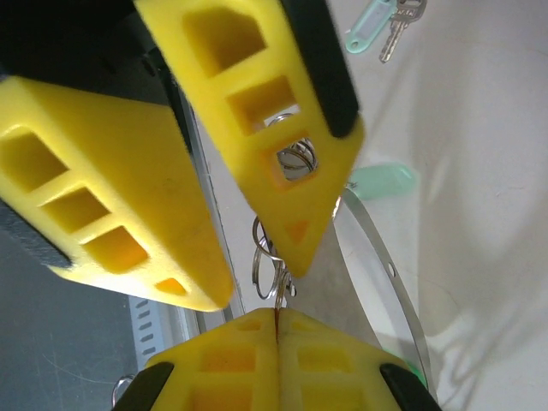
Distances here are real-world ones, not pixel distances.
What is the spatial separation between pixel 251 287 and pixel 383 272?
0.104 meters

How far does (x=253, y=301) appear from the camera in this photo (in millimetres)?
264

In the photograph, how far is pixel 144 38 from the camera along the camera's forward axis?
9.2cm

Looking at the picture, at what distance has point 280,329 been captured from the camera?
7.8 cm

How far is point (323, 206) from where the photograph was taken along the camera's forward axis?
66 millimetres

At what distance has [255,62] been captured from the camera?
0.170 ft

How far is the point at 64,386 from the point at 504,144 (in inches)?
18.12

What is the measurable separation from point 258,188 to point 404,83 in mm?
214

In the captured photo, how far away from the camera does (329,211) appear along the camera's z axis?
67mm

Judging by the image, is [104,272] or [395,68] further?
[395,68]

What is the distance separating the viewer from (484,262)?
19.1cm

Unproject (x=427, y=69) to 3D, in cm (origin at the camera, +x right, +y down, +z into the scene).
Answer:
(10.7, -9.3, 22.9)

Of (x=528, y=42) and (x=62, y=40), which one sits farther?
(x=528, y=42)

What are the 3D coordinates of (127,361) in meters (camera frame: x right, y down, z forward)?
(-0.140, 0.150, 0.321)

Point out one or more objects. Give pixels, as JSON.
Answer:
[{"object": "keyring", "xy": [278, 282]}]

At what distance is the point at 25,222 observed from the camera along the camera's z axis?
65mm

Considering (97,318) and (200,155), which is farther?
(97,318)

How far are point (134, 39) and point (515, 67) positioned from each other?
0.220 meters
